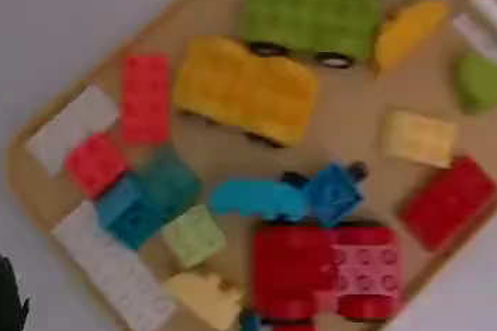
From the image, the width of the flat red brick is estimated at 33 mm.
The actual distance between the wooden tray located at (55,214) and the flat red brick located at (144,99) is close to 100 mm.
A ruler laid along the flat red brick would read about 66 mm.
The wooden tray is at a depth of 378 mm.
